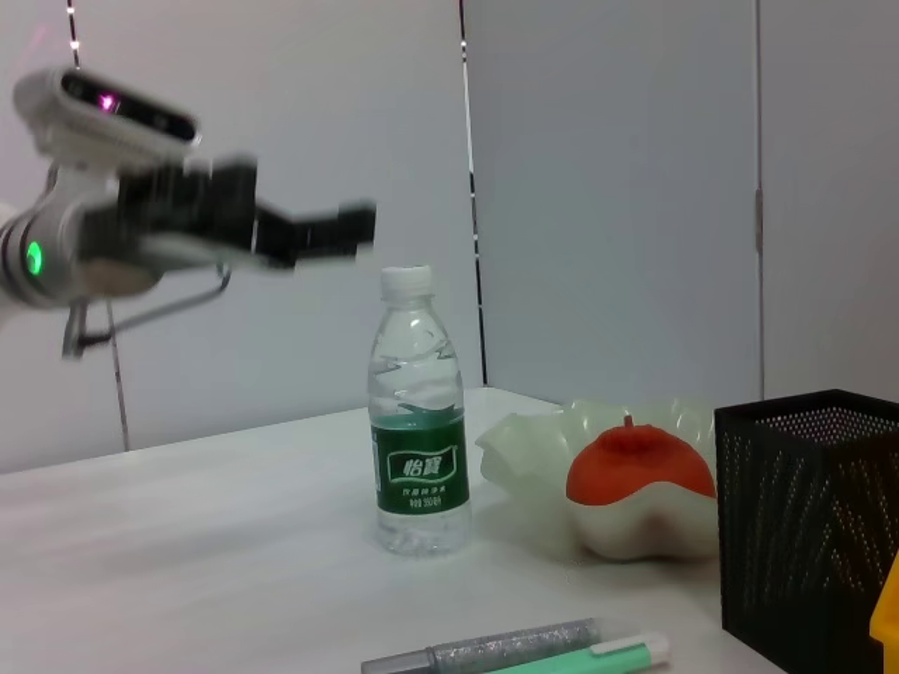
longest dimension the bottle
about 18cm
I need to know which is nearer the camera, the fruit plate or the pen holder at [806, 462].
the pen holder
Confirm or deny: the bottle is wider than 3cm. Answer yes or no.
yes
